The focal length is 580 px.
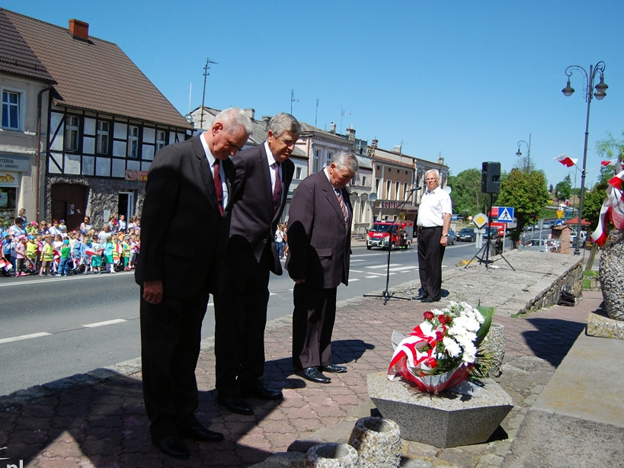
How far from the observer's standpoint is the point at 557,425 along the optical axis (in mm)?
2690

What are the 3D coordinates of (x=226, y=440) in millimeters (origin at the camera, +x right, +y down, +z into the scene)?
(-527, 1272, 3593)

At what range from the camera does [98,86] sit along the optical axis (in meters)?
27.0

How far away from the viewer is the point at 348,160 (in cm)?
511

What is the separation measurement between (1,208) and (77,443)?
21273 millimetres

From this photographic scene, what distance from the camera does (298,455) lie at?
3138 millimetres

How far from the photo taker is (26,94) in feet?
73.6

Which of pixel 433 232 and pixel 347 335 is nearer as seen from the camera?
pixel 347 335

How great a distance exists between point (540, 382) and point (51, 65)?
26.1 m

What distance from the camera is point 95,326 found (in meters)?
8.04

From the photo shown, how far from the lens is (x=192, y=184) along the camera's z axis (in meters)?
3.43

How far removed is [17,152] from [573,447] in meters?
23.5

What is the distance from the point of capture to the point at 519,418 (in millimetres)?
4088

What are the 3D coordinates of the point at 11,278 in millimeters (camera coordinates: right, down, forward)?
(-7211, 1069, 13885)

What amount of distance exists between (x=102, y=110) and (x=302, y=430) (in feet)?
80.6

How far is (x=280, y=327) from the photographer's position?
280 inches

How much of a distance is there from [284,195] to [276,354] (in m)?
1.86

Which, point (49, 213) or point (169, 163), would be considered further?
point (49, 213)

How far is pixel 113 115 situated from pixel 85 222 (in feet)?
25.6

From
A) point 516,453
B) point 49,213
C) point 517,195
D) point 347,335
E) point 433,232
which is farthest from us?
point 517,195

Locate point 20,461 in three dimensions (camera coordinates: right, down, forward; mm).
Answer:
(-1573, 1225, 3126)

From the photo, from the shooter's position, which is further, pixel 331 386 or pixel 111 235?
pixel 111 235

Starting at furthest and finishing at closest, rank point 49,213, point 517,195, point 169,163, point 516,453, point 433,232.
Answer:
1. point 517,195
2. point 49,213
3. point 433,232
4. point 169,163
5. point 516,453
